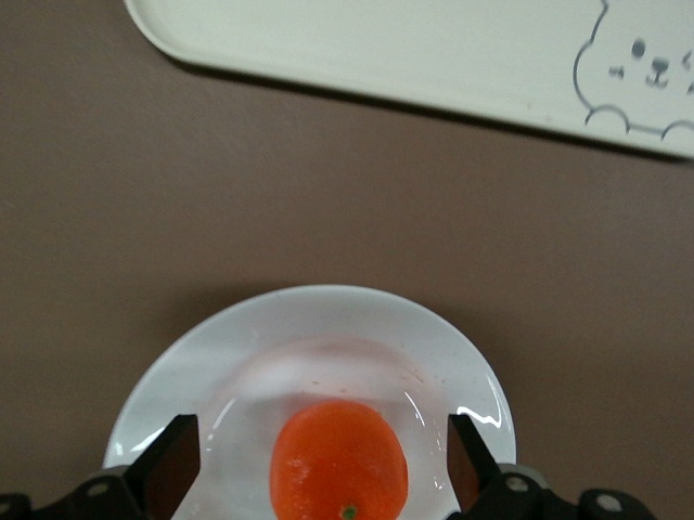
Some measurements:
Counting only the direction the gripper points, the plate near x=285, y=351 is ahead of the jaw tips by 3 inches.
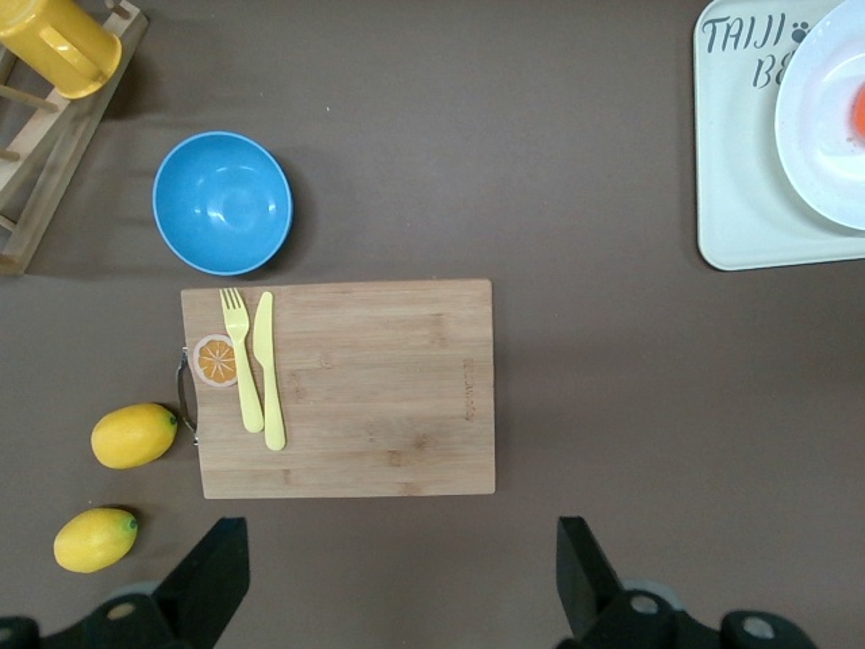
Counting only the direction the gripper points, the yellow knife is ahead of the jaw tips by 15 inches.
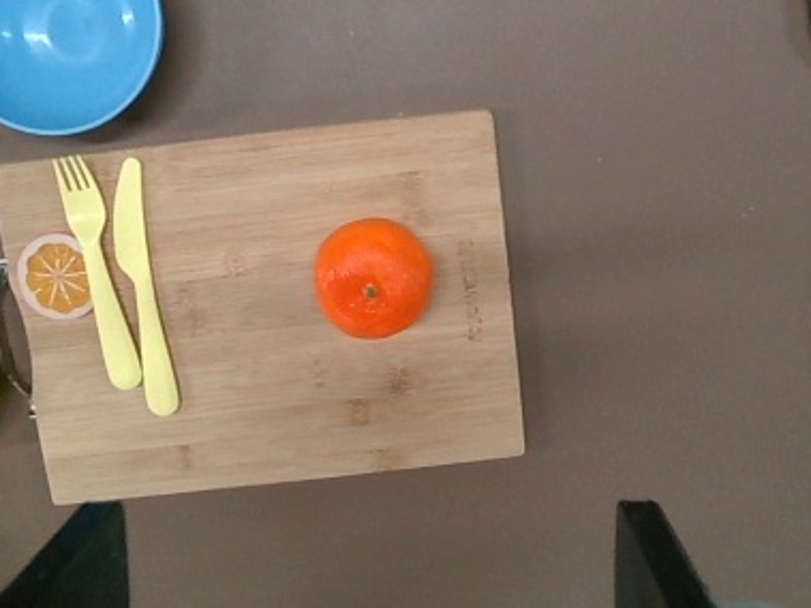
Counting only the direction the gripper points, the yellow knife is ahead of the jaw tips by 15 inches.
